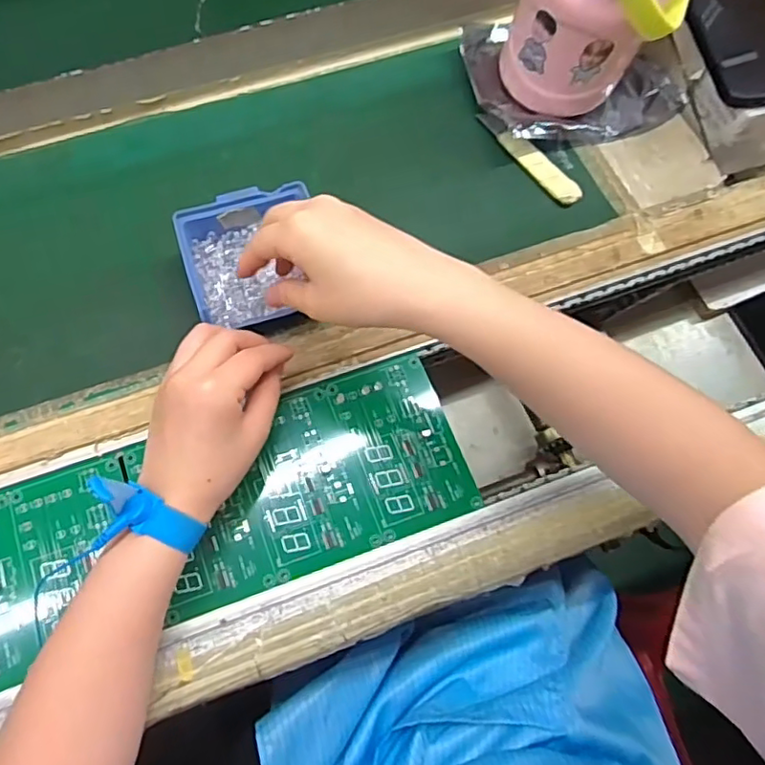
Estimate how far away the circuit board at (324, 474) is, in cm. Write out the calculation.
Endpoints: (168, 613), (480, 492)
Real size ≈ 23.9 cm
Size in the image = √((480 − 168)² + (613 − 492)²) = 335 px
Focal length ≈ 590 px
Depth = focal length × real size / size in the image = 590 × 23.9 / 335 = 42.1 cm
